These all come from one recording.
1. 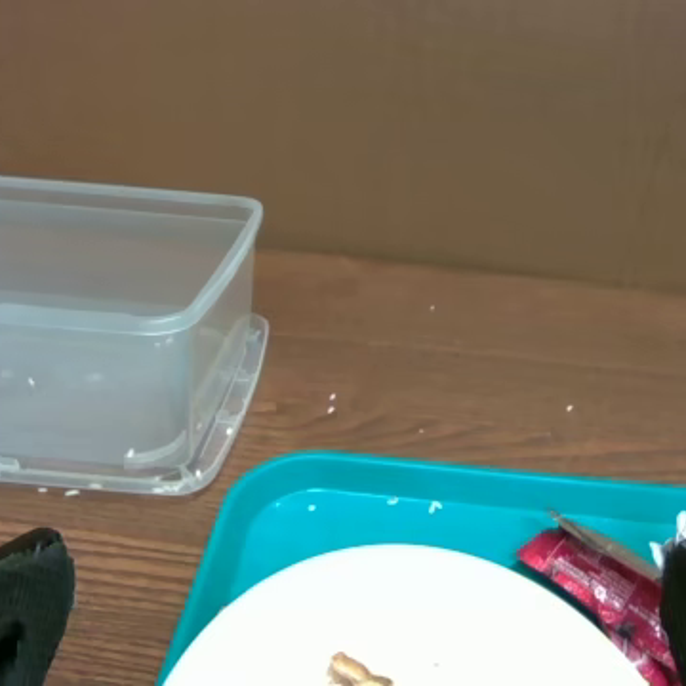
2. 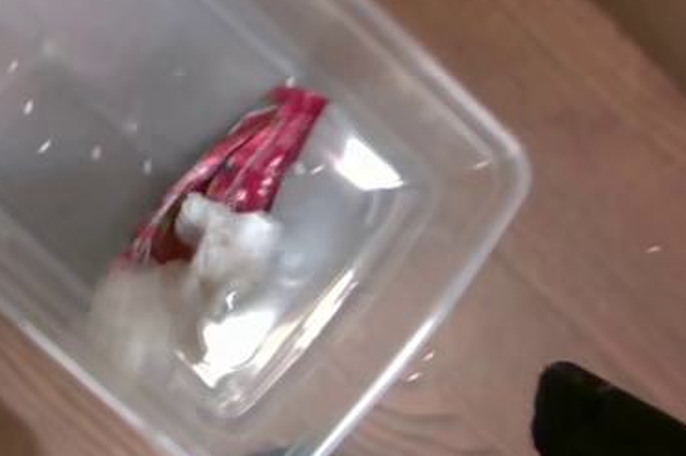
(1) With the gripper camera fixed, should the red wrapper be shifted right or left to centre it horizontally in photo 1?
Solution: Left.
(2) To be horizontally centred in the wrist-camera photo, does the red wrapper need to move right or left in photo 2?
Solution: Right.
